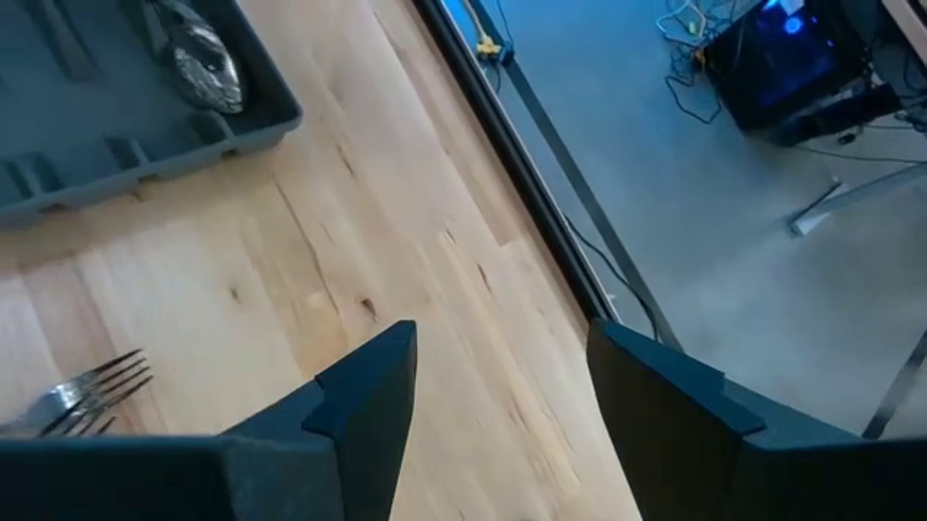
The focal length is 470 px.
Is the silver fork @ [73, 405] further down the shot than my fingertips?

yes

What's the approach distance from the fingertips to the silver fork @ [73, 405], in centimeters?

around 14.4 cm

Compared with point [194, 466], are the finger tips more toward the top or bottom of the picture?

top

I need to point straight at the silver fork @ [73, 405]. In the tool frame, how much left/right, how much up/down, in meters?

left by 0.257 m; down by 0.132 m

